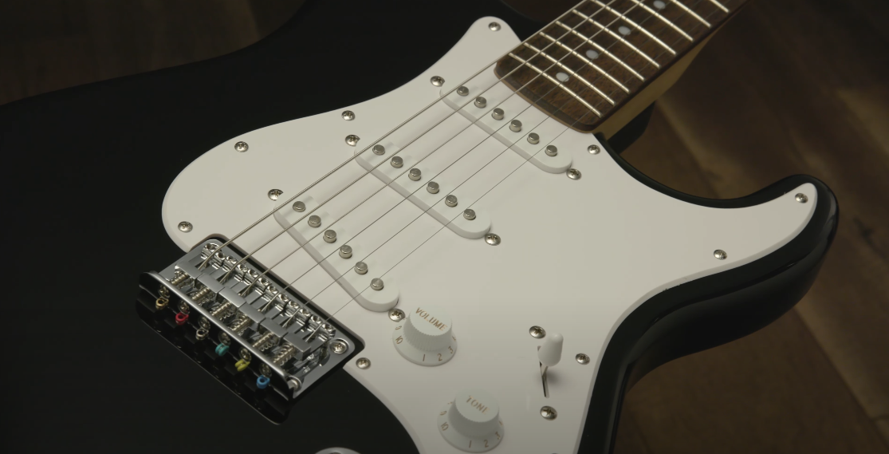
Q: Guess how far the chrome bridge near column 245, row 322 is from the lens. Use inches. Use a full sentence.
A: In this image, the depth of the chrome bridge near column 245, row 322 is roughly 17.7 in.
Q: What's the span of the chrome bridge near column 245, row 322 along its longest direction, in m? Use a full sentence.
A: The length of the chrome bridge near column 245, row 322 is about 0.085 m.
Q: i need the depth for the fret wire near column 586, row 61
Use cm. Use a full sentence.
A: Seen from the camera, the fret wire near column 586, row 61 lies at a depth of 59.6 cm.
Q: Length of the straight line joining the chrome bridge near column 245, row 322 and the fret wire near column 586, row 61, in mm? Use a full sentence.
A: As the crow flies, the chrome bridge near column 245, row 322 to the fret wire near column 586, row 61 is 248 mm.
